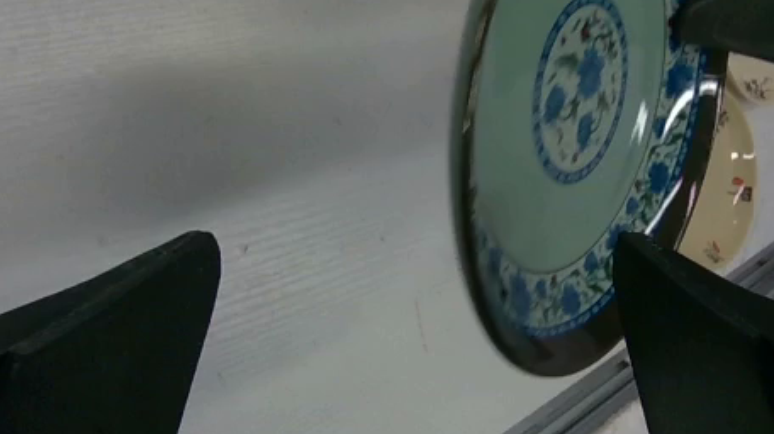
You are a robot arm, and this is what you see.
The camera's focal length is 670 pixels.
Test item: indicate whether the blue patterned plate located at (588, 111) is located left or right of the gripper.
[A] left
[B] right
B
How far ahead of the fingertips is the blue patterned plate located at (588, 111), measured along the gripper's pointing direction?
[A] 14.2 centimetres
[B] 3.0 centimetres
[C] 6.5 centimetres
C
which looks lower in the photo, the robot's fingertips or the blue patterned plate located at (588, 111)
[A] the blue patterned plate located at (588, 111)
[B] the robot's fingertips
B
